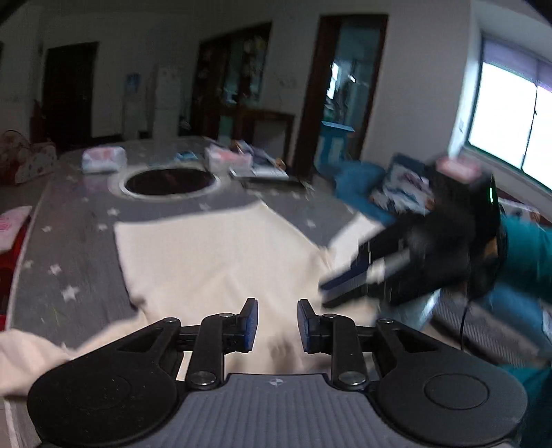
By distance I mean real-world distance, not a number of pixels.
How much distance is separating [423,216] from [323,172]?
4.524ft

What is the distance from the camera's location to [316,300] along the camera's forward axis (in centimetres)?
29.9

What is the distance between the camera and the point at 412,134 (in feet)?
5.827

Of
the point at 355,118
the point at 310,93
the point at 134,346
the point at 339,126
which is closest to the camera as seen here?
the point at 134,346

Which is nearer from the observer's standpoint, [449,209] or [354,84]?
[449,209]

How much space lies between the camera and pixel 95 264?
0.928 feet

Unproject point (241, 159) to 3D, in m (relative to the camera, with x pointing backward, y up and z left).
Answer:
(-0.673, 0.227, 0.100)

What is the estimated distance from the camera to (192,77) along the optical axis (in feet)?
13.305

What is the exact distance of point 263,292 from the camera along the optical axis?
0.297m

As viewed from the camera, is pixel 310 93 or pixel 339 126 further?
pixel 339 126

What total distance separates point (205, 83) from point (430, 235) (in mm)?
5055

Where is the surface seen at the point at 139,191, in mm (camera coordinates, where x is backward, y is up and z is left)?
(-514, 116, 312)

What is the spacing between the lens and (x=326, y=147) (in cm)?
335.7

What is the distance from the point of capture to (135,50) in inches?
121.41

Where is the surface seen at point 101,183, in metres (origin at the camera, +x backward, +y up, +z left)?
(-0.523, 0.149, 0.444)

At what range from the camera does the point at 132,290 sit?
0.258 meters

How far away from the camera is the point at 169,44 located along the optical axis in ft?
11.127

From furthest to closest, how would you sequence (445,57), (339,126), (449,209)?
(339,126), (445,57), (449,209)

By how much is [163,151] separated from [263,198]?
0.538m

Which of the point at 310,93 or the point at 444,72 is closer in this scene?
the point at 444,72

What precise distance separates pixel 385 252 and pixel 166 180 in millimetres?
544

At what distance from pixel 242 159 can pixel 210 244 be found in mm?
386

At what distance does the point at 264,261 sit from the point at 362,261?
0.143 meters
